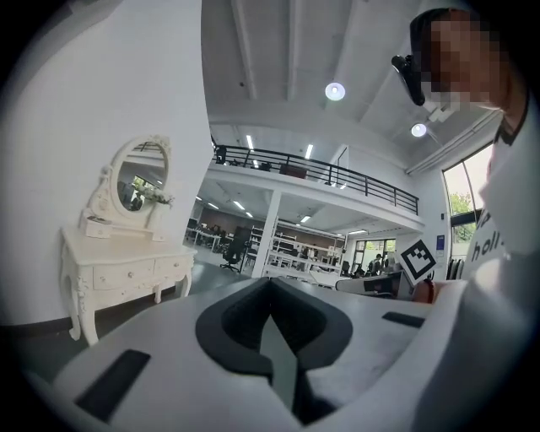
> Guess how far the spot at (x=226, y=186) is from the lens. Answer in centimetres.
439.7cm
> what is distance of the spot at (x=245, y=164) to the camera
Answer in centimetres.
367.7cm
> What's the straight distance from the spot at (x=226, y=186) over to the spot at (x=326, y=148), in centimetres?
422.5cm
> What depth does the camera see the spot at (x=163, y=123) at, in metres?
0.748m
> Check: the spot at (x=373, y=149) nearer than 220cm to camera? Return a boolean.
false
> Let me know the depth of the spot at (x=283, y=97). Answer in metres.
3.669m
